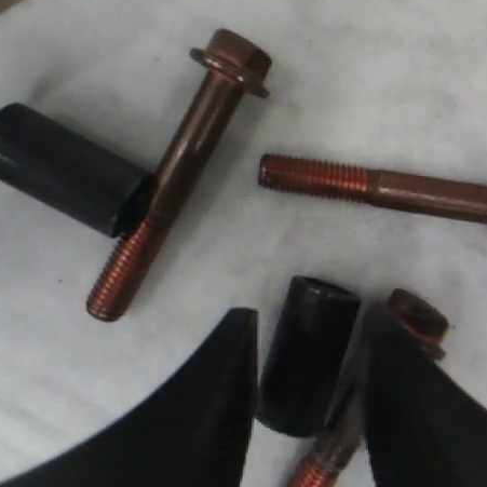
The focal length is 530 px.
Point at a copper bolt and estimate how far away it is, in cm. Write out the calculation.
Location: (238, 65)
Endpoints: (142, 282), (243, 37)
Apparent size = √((243 - 142)² + (282 - 37)²) = 265 px
Real size ≈ 6.3 cm
Depth = focal length · real size / apparent size = 530 · 6.3 / 265 = 12.6 cm
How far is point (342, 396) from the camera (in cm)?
13.3
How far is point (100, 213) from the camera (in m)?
0.119
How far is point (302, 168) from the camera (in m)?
0.129
